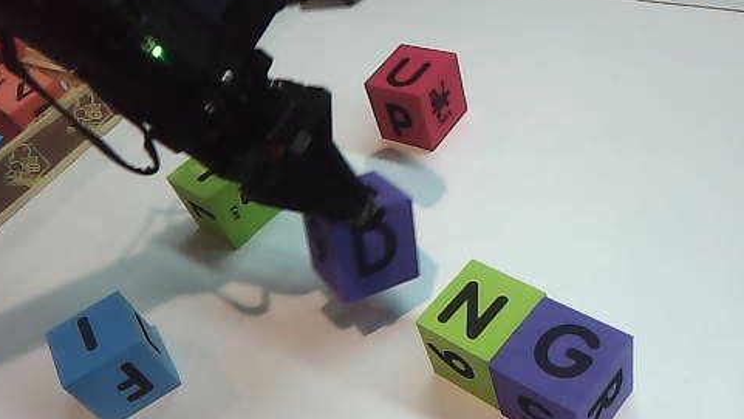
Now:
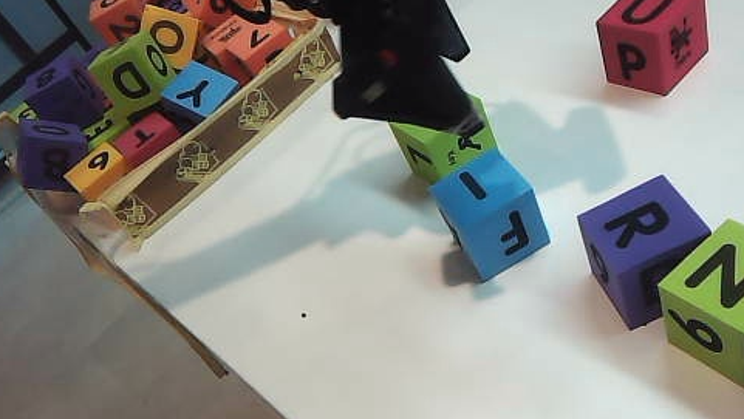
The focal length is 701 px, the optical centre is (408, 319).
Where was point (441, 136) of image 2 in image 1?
[223, 192]
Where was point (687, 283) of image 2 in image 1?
[439, 319]
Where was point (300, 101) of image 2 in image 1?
[76, 155]
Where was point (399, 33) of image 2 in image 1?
moved
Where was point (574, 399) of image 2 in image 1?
out of view
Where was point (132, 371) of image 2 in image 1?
out of view
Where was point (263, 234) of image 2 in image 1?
[37, 295]
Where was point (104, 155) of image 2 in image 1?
out of view
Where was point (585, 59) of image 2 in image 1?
[355, 115]
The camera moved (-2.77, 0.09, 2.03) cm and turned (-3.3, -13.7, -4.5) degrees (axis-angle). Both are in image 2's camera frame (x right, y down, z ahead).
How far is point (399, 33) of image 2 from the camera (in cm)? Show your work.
In image 1: it moved, so can't triangulate
Depth ≈ 30.5 cm
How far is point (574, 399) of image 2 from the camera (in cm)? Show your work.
In image 1: out of view, so can't triangulate
Depth ≈ 37.8 cm
